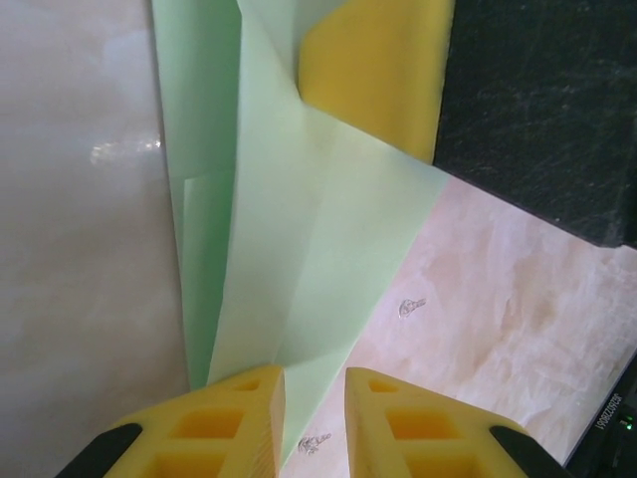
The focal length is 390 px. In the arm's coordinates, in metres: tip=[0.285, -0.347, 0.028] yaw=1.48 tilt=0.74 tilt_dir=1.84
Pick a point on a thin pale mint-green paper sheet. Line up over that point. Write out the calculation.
Thin pale mint-green paper sheet: pixel (332, 204)
Spot straight below the gripper: (285, 365)
Gap right in the image ≈ 0.015 m
Gap up in the image ≈ 0.042 m
Image right, in the arm's axes = (cos(yaw), sin(yaw)) = (cos(1.48), sin(1.48)) = (0.091, 0.996)
Image up, in the arm's axes = (-sin(yaw), cos(yaw)) = (-0.996, 0.091)
Move = gap right × image right + gap up × image up = 0.015 × (0.091, 0.996) + 0.042 × (-0.996, 0.091) = (-0.040, 0.019) m
New position = tip + move = (0.285, -0.347) + (-0.040, 0.019) = (0.245, -0.328) m
Length of the move = √((-0.040)² + 0.019²) = 0.044 m
Lined up before the move (within 0.02 m)? 0.044 ≥ 0.02, so no
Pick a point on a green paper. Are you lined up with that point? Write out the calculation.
Green paper: pixel (197, 32)
Spot straight below the gripper: (285, 365)
Gap right in the image ≈ -0.019 m
Gap up in the image ≈ 0.078 m
Image right, in the arm's axes = (cos(yaw), sin(yaw)) = (cos(1.48), sin(1.48)) = (0.091, 0.996)
Image up, in the arm's axes = (-sin(yaw), cos(yaw)) = (-0.996, 0.091)
Move = gap right × image right + gap up × image up = -0.019 × (0.091, 0.996) + 0.078 × (-0.996, 0.091) = (-0.079, -0.012) m
New position = tip + move = (0.285, -0.347) + (-0.079, -0.012) = (0.206, -0.359) m
Length of the move = √((-0.079)² + (-0.012)²) = 0.080 m
Lined up (within 0.02 m)? 0.080 ≥ 0.02, so no
